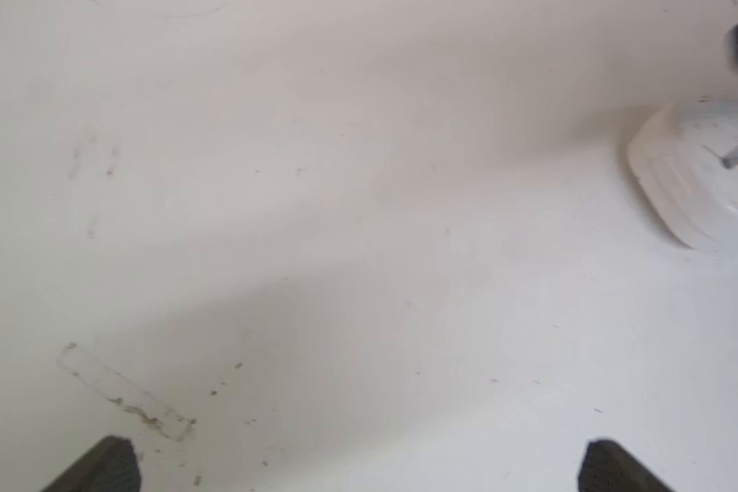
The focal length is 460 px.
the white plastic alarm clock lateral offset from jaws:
Right 21.9 centimetres
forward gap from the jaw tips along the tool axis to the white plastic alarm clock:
19.1 centimetres
